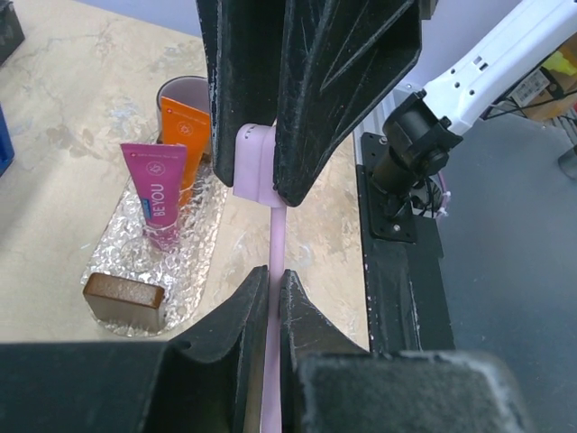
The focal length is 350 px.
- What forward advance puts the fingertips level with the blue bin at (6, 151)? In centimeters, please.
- The remaining forward travel before the fingers are even with the blue bin at (6, 151) is 22.2 cm.
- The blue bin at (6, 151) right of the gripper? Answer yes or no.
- no
